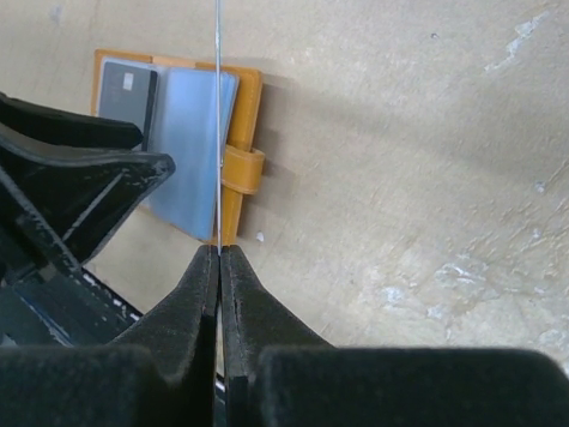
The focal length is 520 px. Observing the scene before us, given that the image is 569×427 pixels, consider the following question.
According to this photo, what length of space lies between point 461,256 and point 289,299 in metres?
0.10

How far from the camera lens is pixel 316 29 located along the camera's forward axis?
27.0cm

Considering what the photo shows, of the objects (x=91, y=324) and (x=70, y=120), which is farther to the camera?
(x=91, y=324)

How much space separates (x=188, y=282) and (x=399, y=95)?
0.17 m

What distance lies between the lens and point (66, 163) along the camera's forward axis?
0.23 meters

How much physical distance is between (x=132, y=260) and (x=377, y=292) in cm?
18.4

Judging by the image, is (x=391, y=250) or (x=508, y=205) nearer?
(x=508, y=205)

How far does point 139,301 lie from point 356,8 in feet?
0.79

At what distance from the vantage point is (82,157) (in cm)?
24.1

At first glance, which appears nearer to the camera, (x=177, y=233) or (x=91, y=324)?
(x=177, y=233)

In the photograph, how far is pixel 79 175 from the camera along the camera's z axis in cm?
24.3

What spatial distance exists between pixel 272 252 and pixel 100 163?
109mm

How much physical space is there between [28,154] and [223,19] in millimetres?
146

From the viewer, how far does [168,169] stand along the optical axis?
28.9cm

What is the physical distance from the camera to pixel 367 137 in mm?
263

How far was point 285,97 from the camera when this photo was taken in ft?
0.93

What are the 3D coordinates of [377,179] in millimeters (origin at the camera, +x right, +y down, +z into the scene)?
(45, -17, 262)

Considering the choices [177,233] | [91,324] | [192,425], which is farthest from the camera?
[91,324]

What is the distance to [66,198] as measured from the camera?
9.73 inches

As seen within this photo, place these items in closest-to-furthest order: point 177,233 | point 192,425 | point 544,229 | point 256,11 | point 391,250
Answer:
point 192,425 → point 544,229 → point 391,250 → point 256,11 → point 177,233

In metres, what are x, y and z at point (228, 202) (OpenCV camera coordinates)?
(-0.032, -0.006, 0.288)

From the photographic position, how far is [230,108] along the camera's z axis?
275 millimetres

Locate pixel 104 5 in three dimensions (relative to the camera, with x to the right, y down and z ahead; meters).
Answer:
(-0.128, -0.149, 0.355)
